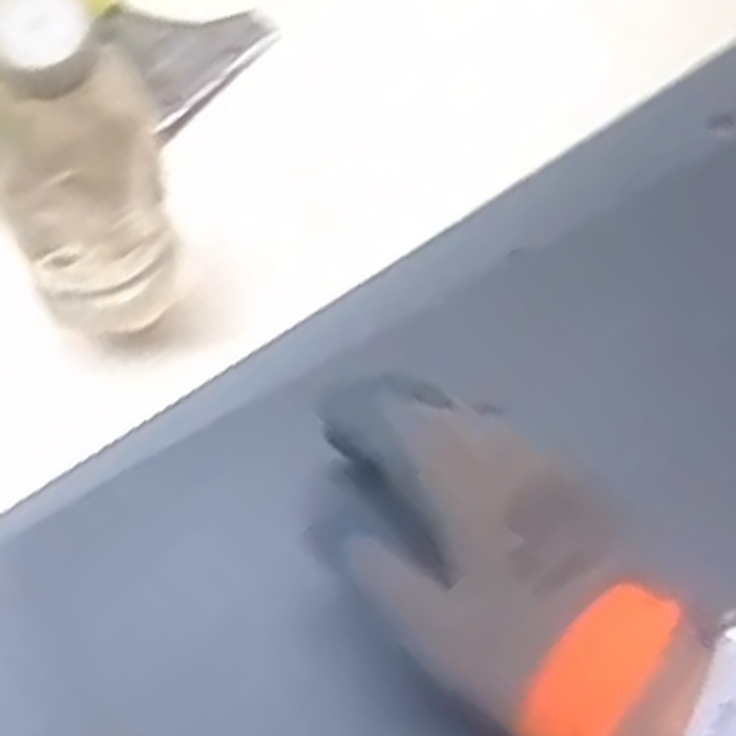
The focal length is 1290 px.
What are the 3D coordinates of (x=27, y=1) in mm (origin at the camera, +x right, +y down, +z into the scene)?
(-119, -129, 434)

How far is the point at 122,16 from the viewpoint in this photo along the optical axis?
2.195ft

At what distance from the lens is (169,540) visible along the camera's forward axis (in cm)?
56.2

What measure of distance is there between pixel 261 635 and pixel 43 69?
262 mm

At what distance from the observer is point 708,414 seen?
0.666 meters

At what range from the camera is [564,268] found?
668 millimetres

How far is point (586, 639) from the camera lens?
0.412m

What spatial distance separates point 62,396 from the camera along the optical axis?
2.318 ft

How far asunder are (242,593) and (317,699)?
0.054m

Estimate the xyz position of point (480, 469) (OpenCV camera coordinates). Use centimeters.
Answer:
(3.7, 3.3, 44.1)

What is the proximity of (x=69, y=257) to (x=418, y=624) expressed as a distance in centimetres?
23.0

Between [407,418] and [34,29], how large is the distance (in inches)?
7.42

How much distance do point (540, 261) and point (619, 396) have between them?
7.8cm

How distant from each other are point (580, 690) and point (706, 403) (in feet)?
0.941

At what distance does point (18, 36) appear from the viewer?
1.416 feet

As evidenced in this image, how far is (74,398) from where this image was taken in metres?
0.706

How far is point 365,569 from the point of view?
16.95 inches

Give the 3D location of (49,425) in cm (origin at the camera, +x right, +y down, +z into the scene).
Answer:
(-17.6, 3.2, 70.1)
